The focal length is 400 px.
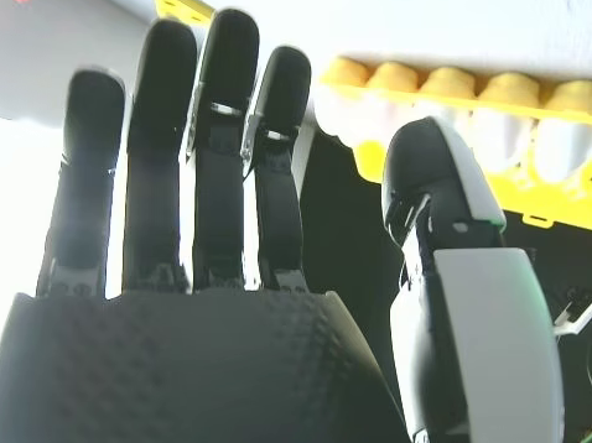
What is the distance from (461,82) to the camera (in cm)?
29.1

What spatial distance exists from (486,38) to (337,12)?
9.8 centimetres

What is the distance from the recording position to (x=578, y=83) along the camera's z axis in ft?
0.830

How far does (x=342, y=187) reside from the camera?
26.92 inches

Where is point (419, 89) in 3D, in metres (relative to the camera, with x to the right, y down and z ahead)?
(0.094, -0.100, 0.313)

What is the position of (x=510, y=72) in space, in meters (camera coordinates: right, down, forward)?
(0.147, -0.102, 0.278)

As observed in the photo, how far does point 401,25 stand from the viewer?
27.0 cm

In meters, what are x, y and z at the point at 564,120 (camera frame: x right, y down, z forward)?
(0.170, -0.064, 0.253)

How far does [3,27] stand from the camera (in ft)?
0.977

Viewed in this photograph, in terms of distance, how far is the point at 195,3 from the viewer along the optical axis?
317 mm

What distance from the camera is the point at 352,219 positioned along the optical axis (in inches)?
26.40

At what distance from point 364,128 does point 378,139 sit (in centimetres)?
1.5

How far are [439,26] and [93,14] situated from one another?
29.3cm

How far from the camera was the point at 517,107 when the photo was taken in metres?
0.264

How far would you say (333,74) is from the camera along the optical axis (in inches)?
13.32

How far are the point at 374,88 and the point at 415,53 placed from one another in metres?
0.037

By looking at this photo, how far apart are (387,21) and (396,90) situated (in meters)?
0.053

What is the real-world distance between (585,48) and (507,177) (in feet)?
0.584
